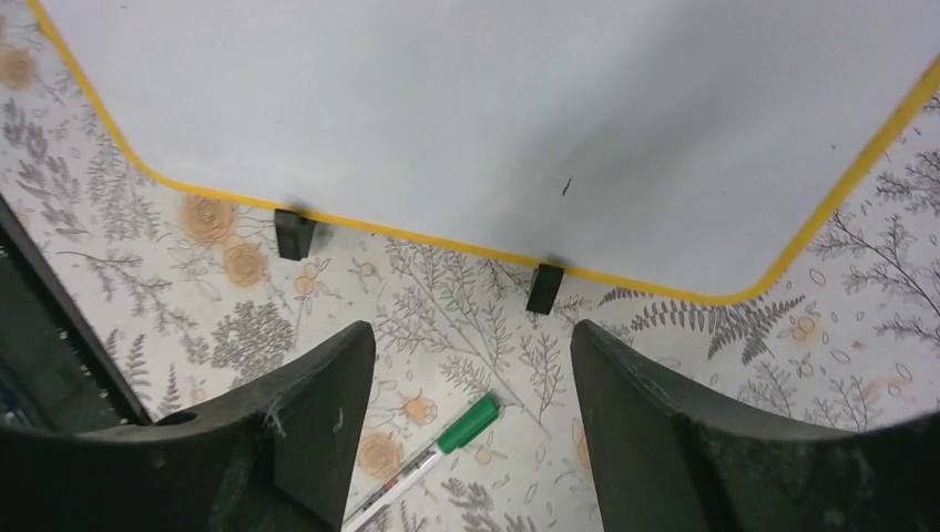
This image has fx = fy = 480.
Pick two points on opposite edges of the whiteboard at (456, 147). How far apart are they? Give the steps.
True span ≈ 34.5 cm
Opposite edges: (130, 147), (864, 147)
Span in pixels = 864 - 130 = 734 px
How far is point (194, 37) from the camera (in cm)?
19.5
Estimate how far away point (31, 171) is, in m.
0.33
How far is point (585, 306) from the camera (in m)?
0.28
